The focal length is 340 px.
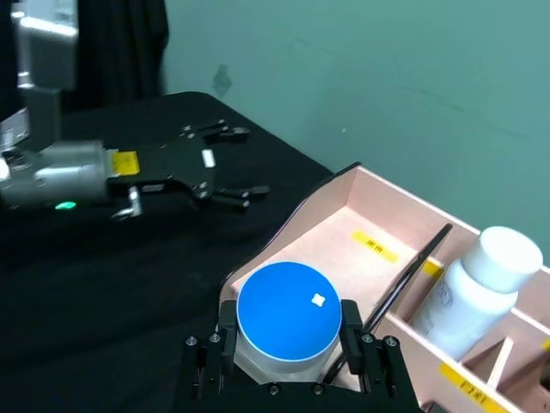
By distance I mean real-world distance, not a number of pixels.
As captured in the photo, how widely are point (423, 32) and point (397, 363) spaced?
0.42 meters

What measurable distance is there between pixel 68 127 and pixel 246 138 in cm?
42.7

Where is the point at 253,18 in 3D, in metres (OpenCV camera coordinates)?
(-0.035, -0.343, 0.612)

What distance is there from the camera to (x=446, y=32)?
1.299 feet

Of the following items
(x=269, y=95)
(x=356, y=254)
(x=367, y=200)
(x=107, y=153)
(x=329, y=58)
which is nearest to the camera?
(x=107, y=153)

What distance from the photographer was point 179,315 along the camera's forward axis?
1.144 ft

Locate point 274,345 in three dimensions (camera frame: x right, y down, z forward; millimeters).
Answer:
(1, 59, 145)

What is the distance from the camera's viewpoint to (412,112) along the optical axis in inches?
18.18

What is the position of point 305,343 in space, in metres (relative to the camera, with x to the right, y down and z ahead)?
(0.014, 0.059, 0.145)

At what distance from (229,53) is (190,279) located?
506 millimetres

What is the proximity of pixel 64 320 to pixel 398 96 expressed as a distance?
1.588 feet

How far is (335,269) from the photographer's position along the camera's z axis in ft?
1.03

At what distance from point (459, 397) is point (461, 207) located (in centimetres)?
29.0

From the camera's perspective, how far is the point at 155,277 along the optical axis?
0.38 metres

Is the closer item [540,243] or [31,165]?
[31,165]

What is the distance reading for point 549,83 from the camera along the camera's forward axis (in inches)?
13.59

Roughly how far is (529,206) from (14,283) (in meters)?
0.59

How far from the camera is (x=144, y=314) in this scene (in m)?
0.35

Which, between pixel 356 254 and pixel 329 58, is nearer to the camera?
pixel 356 254

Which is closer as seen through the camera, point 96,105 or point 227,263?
point 227,263

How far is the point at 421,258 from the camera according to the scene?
0.886 ft

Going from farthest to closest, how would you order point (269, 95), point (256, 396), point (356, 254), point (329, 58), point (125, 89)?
1. point (125, 89)
2. point (269, 95)
3. point (329, 58)
4. point (356, 254)
5. point (256, 396)

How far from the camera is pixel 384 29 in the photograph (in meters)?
0.45
